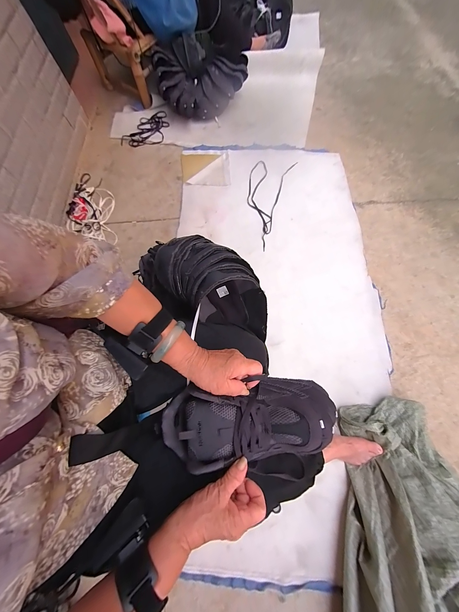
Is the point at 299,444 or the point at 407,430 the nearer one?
the point at 299,444

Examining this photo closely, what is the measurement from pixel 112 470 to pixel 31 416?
0.536 ft

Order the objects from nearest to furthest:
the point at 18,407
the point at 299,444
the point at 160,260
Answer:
the point at 18,407
the point at 299,444
the point at 160,260

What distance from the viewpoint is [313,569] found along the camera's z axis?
58.3 cm

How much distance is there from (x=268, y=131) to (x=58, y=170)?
1.014 meters

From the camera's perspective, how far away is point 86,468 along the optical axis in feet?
0.850

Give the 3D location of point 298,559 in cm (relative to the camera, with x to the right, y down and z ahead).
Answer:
(18.4, 67.4, 59.0)

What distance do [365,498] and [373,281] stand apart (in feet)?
2.271

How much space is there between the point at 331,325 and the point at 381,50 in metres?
1.864

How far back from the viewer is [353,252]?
2.930ft

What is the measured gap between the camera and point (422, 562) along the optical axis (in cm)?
48.6

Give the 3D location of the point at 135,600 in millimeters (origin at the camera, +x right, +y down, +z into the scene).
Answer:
(-94, 296, 223)

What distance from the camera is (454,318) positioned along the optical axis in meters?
0.817

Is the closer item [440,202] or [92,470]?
[92,470]

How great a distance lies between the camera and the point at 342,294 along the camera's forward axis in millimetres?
826

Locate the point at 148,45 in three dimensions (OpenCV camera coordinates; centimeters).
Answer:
(-37.5, -120.9, 103.0)

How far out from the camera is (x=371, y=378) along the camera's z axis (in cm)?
73.8

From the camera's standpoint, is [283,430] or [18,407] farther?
[283,430]

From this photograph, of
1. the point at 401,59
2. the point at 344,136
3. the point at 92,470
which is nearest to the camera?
the point at 92,470

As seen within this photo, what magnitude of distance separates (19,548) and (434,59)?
2529 mm

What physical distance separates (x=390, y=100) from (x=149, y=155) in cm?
135.1

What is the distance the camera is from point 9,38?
2.505ft

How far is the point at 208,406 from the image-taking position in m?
0.339
